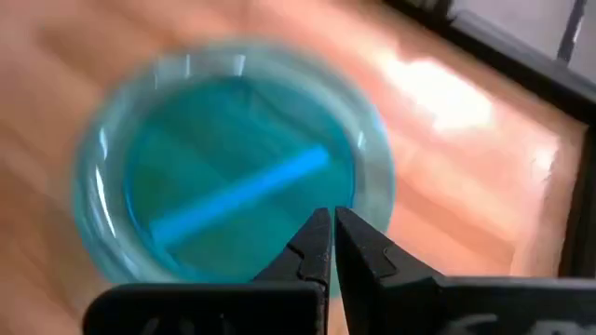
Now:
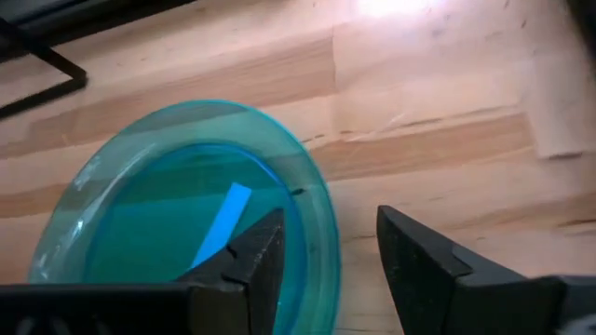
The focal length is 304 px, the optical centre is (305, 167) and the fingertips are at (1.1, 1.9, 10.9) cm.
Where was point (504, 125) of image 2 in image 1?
[500, 244]
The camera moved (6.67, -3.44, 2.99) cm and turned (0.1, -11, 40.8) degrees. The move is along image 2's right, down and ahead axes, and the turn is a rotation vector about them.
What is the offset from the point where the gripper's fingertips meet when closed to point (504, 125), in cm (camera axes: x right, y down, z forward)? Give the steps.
Same point in image 1: (500, 244)
Lens distortion: small
With the camera's turn undone = (500, 244) rotated by (-0.1, 11, -40.8) degrees = (595, 64)
Parallax in x = 595 - 504 = 91 px
Pixels from centre = 595 - 305 = 290 px
Depth = (focal length × move right - pixels from centre × move ahead) / parallax = (304 × 6.67 - 290 × 2.99) / 91 = (2027.68 - 867.1) / 91 = 1160.58 / 91 = 12.8 cm
Right of the camera = (x - centre x) × depth / focal length = (504 - 305) × 12.8 / 304 = 8.4 cm
Down from the camera = (y - centre y) × depth / focal length = (125 - 167) × 12.8 / 304 = -1.8 cm
Offset = (right, down, depth) - fingertips = (8.4, -1.8, 12.8) - (1.1, 1.9, 10.9) = (7.3, -3.7, 1.9) cm
If I closed now, would that point be between the fingertips? no
